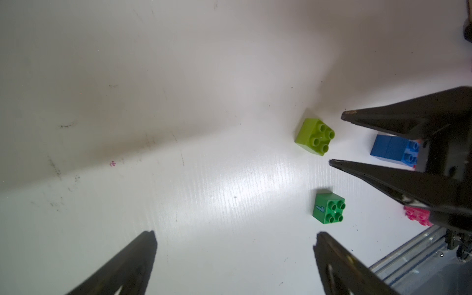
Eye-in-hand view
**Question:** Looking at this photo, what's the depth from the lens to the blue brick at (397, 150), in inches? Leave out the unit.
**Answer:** 8.8

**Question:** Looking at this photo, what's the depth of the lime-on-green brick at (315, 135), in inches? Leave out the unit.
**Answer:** 7.4

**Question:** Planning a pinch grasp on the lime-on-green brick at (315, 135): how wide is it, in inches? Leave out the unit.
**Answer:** 1.4

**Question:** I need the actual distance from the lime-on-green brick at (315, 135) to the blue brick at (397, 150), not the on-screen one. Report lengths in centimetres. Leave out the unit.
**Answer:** 13.6

